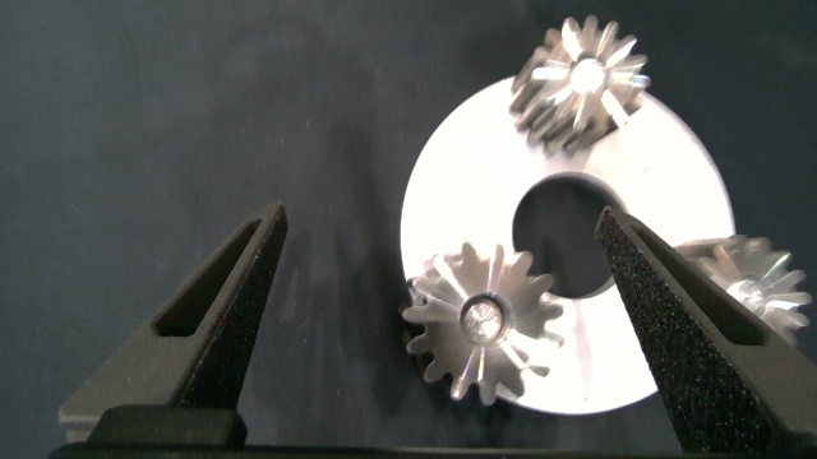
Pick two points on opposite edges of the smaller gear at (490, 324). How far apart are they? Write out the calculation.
Real size ≈ 4.9 cm
Opposite edges: (406, 308), (560, 338)
Apparent size = sqrt((560 - 406)^2 + (338 - 308)^2) = 157 px
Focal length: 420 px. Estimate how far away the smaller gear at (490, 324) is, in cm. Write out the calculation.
Distance from the camera = focal length * real size / apparent size = 420 * 4.9 / 157 = 13.1 cm
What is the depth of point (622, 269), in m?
0.111
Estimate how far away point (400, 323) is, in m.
0.166
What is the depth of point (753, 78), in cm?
19.5
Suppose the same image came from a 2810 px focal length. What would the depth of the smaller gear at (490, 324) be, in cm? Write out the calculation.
Distance from the camera = focal length * real size / apparent size = 2810 * 4.9 / 157 = 87.7 cm
